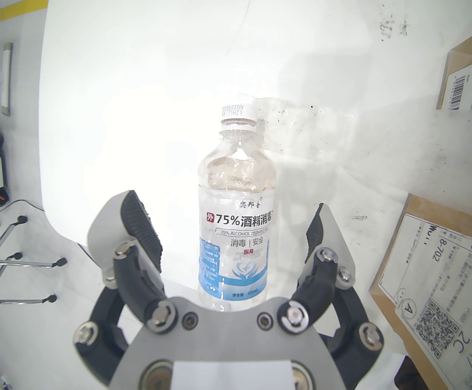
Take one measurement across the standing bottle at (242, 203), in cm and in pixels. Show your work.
Actual size ≈ 6.1 cm
Edges: (198, 204), (274, 203)
Size in the image = √((274 − 198)² + (204 − 203)²) = 76 px
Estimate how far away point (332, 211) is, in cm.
17.1
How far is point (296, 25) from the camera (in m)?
0.144
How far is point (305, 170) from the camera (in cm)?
16.8
